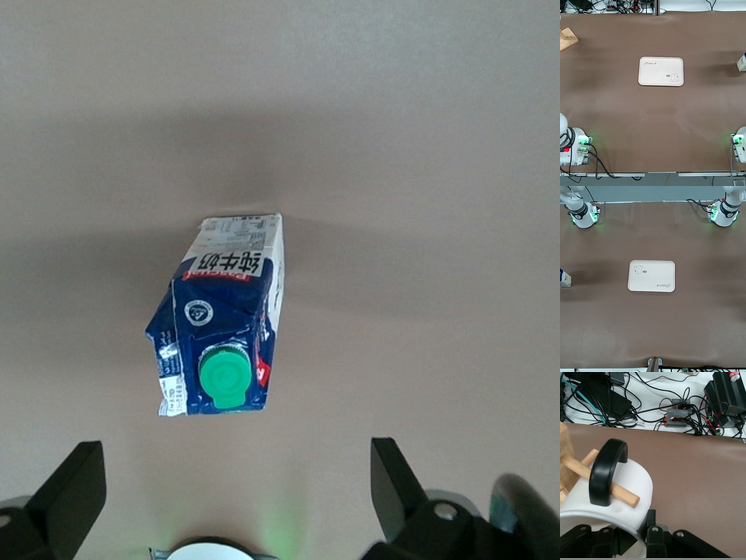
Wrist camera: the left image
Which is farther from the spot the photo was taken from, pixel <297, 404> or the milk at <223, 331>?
Pixel <297, 404>.
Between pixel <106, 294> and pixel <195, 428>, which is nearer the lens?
Pixel <106, 294>.
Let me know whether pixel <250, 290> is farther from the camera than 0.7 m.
Nope.
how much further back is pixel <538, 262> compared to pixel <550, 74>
0.067 m.
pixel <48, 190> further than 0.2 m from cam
Yep.
